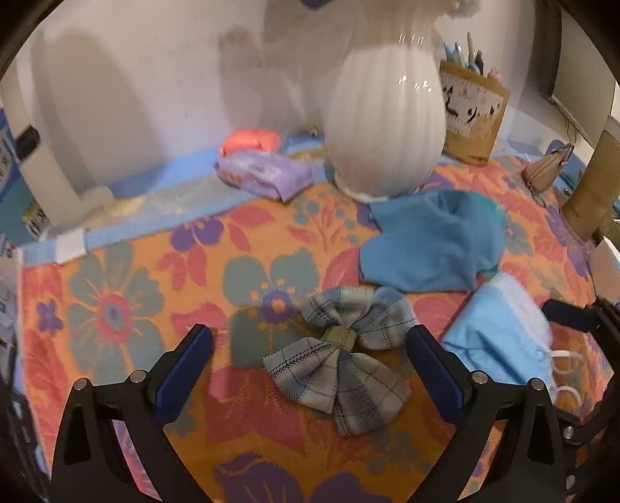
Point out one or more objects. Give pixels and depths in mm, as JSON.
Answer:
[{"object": "plaid fabric bow", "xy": [341, 348], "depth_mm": 100}, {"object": "purple packet", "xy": [263, 174], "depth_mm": 165}, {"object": "pen holder", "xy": [472, 112], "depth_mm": 186}, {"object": "flowered tablecloth", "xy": [128, 271], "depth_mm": 131}, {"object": "white vase", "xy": [383, 115], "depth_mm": 116}, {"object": "blue cloth", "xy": [430, 240], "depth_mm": 139}]

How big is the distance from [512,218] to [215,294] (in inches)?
11.13

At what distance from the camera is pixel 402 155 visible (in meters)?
0.131

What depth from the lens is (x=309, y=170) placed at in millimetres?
180

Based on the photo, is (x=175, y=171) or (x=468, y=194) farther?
(x=175, y=171)

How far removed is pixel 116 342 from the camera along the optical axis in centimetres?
10.5

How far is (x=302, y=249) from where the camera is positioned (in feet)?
0.497

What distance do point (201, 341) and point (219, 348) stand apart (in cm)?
1.7

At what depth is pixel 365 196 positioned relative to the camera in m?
0.174

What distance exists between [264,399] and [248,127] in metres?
0.275

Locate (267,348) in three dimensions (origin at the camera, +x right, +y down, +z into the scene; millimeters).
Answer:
(-21, 46, 114)

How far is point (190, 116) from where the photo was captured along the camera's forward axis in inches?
8.27

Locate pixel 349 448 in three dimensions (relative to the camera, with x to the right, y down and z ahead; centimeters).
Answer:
(1.8, 8.9, 8.4)

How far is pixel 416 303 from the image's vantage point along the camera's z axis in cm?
13.1

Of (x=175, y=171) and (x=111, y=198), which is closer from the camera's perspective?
(x=111, y=198)

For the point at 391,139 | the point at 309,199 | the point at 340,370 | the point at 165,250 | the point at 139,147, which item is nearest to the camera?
the point at 340,370

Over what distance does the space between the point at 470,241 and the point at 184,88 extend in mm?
299

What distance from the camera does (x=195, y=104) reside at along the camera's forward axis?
20.1cm
